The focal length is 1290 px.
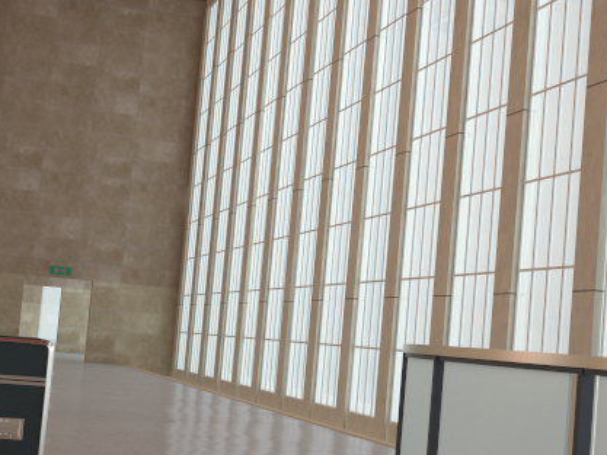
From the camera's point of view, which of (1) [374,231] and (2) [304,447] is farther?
(1) [374,231]

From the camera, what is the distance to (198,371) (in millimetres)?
52937

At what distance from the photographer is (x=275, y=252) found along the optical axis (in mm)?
42888

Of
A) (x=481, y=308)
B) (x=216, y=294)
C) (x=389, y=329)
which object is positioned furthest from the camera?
(x=216, y=294)

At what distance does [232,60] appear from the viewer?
53.4 m

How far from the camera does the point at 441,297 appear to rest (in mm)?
27426

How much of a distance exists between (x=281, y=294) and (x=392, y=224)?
11029 mm

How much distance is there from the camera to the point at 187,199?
60150 millimetres

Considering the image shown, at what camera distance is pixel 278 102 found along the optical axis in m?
44.1

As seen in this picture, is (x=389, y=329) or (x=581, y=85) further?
(x=389, y=329)

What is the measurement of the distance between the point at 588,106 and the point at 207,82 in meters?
38.7

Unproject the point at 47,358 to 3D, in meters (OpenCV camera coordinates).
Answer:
(-2.22, 1.14, 11.23)

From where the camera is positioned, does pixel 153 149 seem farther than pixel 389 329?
Yes

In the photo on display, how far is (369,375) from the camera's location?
1263 inches

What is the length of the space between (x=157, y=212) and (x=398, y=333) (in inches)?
1218

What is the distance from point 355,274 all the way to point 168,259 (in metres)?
27.3

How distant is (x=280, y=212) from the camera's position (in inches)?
1683

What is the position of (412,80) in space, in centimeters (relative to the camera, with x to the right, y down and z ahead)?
(262, -352, 3084)

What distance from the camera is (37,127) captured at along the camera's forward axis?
58549 mm

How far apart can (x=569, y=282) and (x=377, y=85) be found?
13.1 meters

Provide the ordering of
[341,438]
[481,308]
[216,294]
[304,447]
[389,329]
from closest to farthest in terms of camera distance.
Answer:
1. [304,447]
2. [341,438]
3. [481,308]
4. [389,329]
5. [216,294]

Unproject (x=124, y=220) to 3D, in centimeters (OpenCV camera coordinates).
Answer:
(-819, -33, 5931)

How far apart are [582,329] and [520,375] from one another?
12.5 metres
